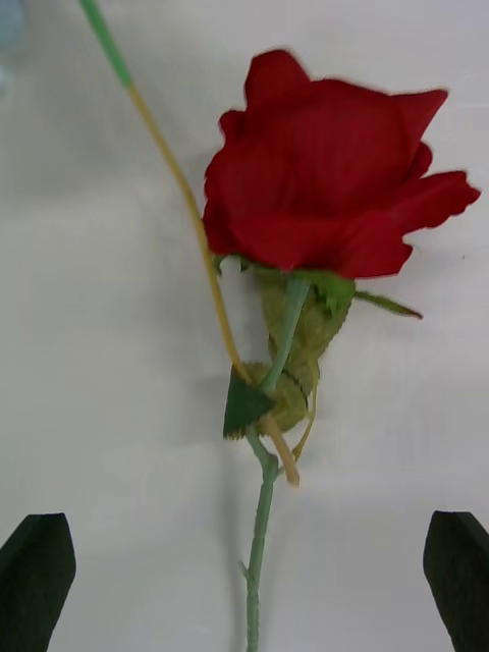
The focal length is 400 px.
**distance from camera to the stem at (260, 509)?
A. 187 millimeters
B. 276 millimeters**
A

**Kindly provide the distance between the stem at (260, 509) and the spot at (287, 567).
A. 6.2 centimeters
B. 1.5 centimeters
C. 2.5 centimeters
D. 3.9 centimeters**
D

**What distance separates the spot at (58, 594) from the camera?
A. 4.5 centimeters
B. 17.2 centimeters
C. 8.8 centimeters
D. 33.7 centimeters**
C

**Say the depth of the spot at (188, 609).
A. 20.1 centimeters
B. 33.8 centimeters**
A

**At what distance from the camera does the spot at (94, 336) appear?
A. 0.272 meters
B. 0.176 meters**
B

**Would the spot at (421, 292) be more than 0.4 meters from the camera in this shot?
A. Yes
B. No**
B

